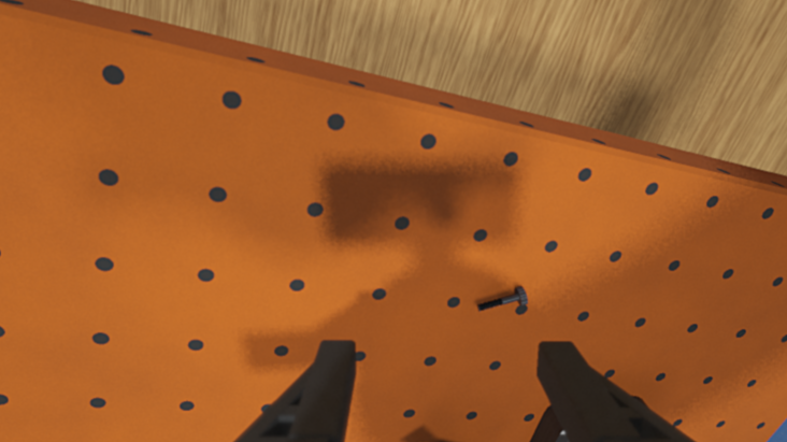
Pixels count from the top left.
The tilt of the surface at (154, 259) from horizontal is 0°.
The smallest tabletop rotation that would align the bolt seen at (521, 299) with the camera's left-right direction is 11°.
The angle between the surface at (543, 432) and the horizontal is 90°.
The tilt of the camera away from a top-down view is 31°.
